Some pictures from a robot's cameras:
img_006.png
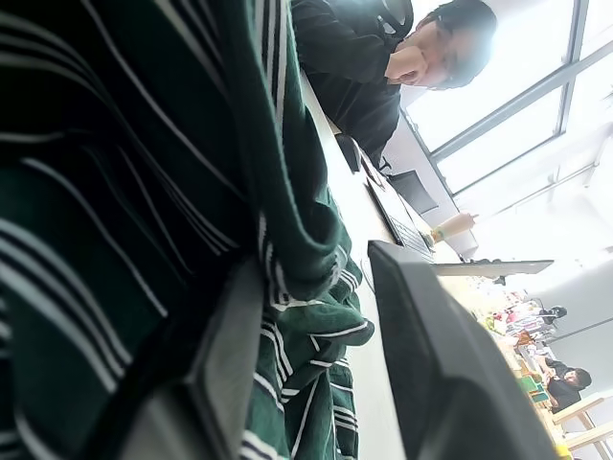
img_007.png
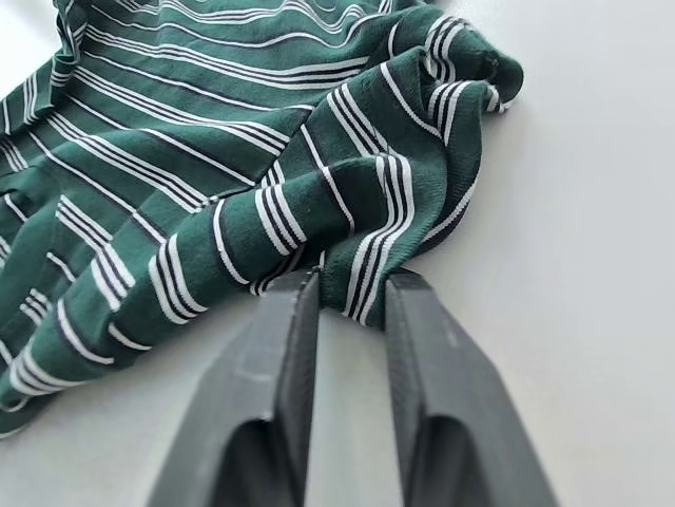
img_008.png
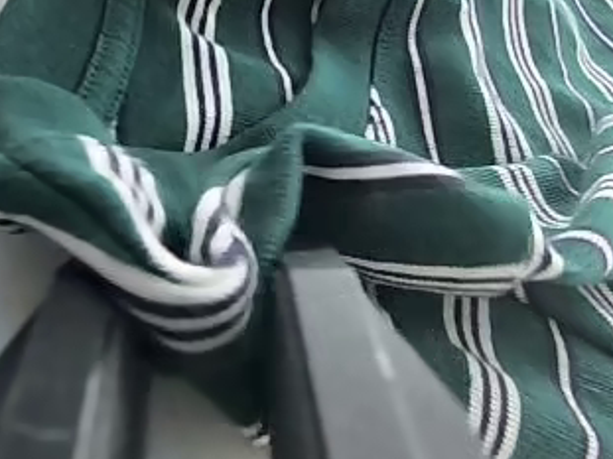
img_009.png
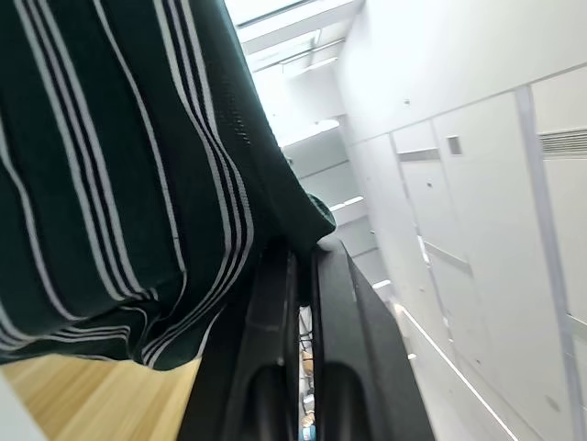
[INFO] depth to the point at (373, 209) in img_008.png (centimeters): 10.3
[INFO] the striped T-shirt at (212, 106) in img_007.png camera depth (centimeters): 16.2
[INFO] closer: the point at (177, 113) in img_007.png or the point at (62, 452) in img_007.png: point at (62, 452) in img_007.png
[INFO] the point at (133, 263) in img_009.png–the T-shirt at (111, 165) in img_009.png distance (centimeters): 2.9
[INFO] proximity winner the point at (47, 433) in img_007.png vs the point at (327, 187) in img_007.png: point at (327, 187) in img_007.png
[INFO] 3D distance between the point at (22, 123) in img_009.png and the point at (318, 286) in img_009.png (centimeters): 9.3
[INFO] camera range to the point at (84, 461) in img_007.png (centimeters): 12.7
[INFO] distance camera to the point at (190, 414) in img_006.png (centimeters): 5.7
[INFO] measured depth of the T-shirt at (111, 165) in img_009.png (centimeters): 8.0
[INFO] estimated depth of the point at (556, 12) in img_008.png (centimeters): 21.8
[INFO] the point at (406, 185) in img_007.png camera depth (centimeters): 10.5
